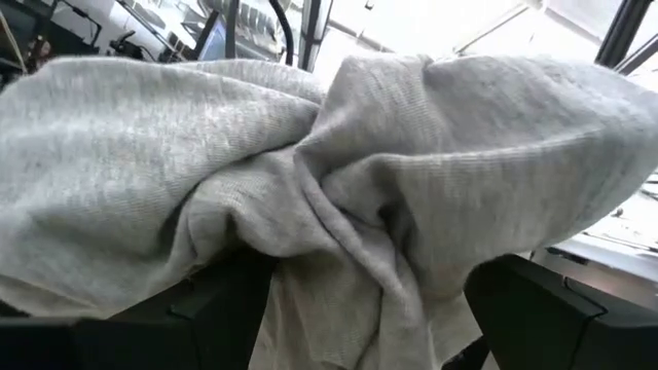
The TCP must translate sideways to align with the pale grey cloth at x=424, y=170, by 1.0 centimetres to the right.
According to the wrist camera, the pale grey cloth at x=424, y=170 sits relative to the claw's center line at 3.4 centimetres up.
